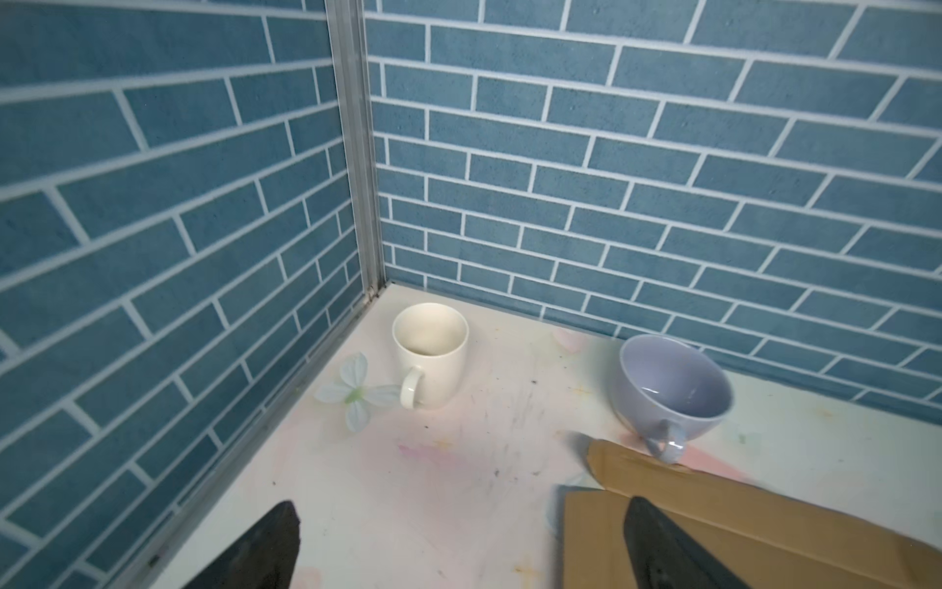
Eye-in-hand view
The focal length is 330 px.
**Which direction, right or left, would you tug the lilac ceramic mug seen at column 668, row 389 to get it nearer the middle of the image?**
left

**If the lilac ceramic mug seen at column 668, row 389 should be pushed away from the cream mug seen at column 430, row 328, do the fingers go on its left or right side in the camera image?**
left

